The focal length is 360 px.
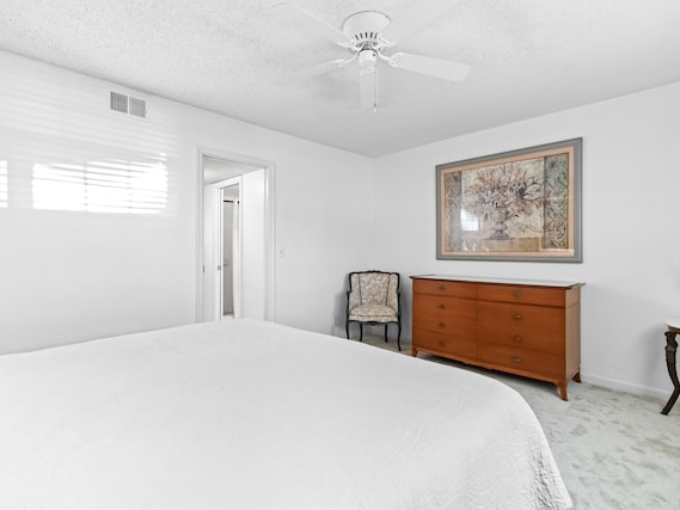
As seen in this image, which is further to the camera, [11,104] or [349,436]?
[11,104]

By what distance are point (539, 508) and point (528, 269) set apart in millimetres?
2705

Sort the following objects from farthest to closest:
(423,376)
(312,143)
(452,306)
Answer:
(312,143) > (452,306) > (423,376)

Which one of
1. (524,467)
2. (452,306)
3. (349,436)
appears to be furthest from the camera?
(452,306)

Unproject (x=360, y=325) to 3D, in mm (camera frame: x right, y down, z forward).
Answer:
(251, 866, 4471)

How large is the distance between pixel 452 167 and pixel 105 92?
3.33 metres

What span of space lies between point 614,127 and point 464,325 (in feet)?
6.95

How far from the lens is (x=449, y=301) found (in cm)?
354

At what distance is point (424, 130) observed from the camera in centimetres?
387

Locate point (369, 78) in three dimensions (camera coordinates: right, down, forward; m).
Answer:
(0.18, -1.06, 2.17)

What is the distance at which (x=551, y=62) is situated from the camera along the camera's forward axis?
2.45 meters

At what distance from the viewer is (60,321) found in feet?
8.47

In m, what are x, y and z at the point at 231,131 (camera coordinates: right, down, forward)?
(-1.06, -1.20, 3.55)

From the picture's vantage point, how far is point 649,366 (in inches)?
115

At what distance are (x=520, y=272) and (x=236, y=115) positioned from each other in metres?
3.17

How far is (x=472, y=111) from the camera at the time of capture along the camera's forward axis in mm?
3339

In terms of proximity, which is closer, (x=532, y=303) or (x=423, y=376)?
(x=423, y=376)

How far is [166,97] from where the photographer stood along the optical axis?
3.05 m

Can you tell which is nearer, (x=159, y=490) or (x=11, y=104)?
(x=159, y=490)

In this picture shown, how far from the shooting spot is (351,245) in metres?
4.75

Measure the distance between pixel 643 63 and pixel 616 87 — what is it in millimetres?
380

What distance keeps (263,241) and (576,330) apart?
10.2 feet

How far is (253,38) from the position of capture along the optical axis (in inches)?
86.1
